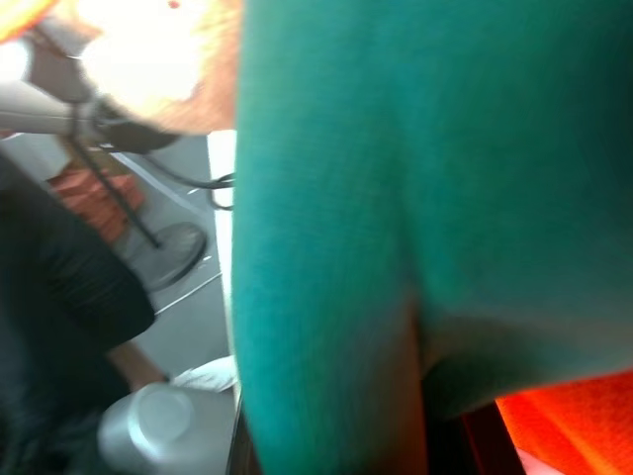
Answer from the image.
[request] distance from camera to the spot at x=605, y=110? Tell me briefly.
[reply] The distance from the camera to the spot at x=605, y=110 is 54 mm.
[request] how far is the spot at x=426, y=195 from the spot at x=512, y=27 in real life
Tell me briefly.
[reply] Straight-line distance, the spot at x=512, y=27 to the spot at x=426, y=195: 26 mm.
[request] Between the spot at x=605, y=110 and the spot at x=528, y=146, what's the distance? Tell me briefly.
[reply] Measured point to point, the spot at x=605, y=110 and the spot at x=528, y=146 are 12 mm apart.
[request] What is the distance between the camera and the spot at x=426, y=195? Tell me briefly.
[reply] From where the picture was taken, the spot at x=426, y=195 is about 57 mm away.
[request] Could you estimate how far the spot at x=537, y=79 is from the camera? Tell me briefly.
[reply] The spot at x=537, y=79 is at a depth of 54 mm.
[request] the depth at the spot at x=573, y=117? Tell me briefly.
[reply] Measured from the camera, the spot at x=573, y=117 is 54 mm away.
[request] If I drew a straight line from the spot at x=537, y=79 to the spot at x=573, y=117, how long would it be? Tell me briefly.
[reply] Measured in 3D, the distance from the spot at x=537, y=79 to the spot at x=573, y=117 is 7 mm.
